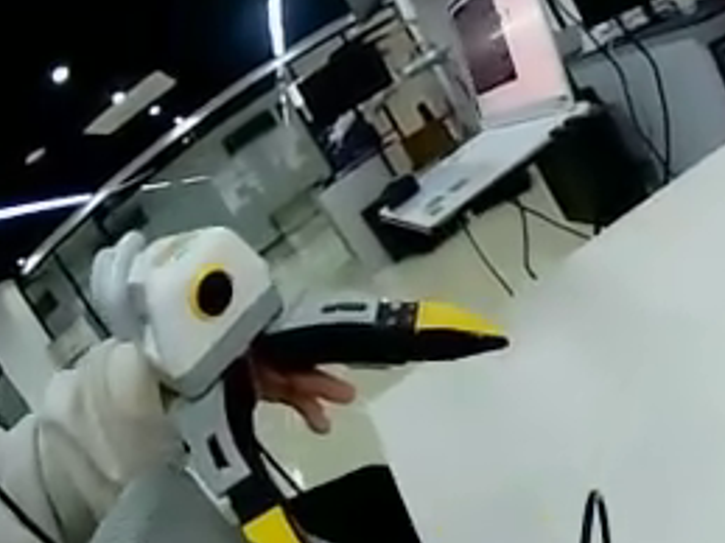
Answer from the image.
Kindly provide the distance between the spot at (354, 146) and the spot at (706, 20). I need it in metres. Answer in JSON.
Answer:
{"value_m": 2.67}
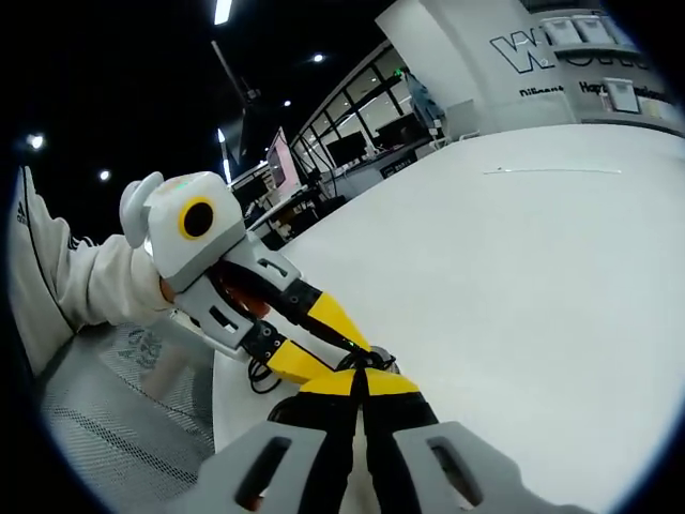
Kindly provide the distance between the spot at (498, 190) and the spot at (223, 220). I need it in metres. Answer in JSON.
Answer:
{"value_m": 0.35}
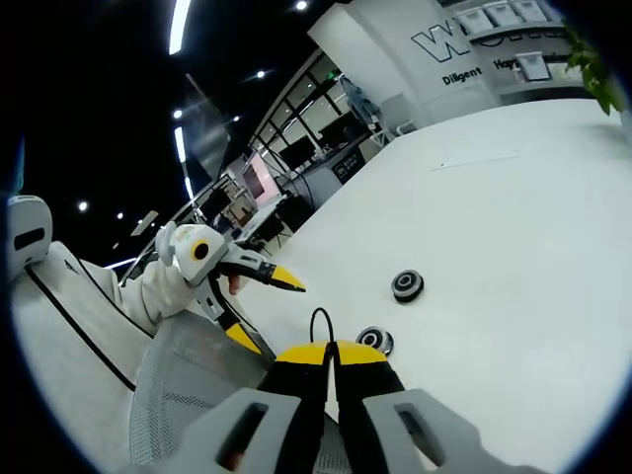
Kindly provide the distance between the spot at (484, 210) and the spot at (356, 163). I need it in metres. Answer in JSON.
Answer:
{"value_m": 2.30}
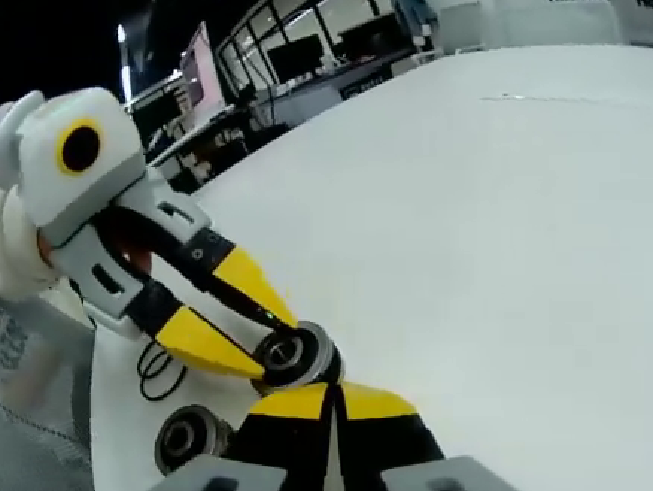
Kindly provide the distance between the spot at (532, 241) and the spot at (284, 118). I need it in metres. Answer in JSON.
Answer:
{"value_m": 2.59}
